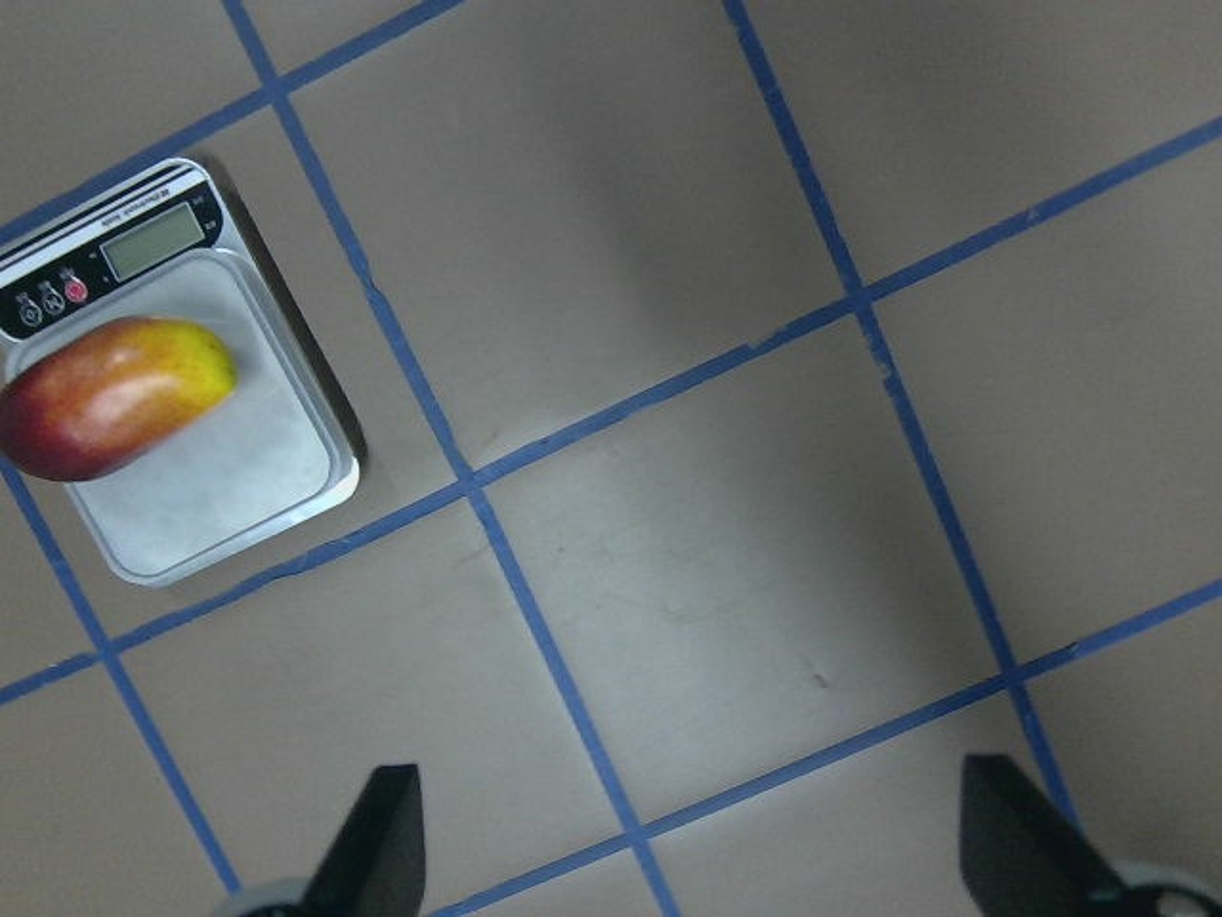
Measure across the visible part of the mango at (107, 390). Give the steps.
Actual size ~ 6.1 cm
Edges: (77, 338), (144, 451)
Size in pixels = sqrt((144 - 77)**2 + (451 - 338)**2) = 131 px
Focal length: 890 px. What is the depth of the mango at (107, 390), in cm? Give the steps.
Distance = focal length * actual size / size in pixels = 890 * 6.1 / 131 = 41.4 cm
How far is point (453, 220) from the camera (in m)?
0.488
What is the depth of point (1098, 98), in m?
0.470
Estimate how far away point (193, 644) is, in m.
0.526
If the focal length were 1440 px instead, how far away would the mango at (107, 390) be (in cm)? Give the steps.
Distance = focal length * actual size / size in pixels = 1440 * 6.1 / 131 = 67.1 cm
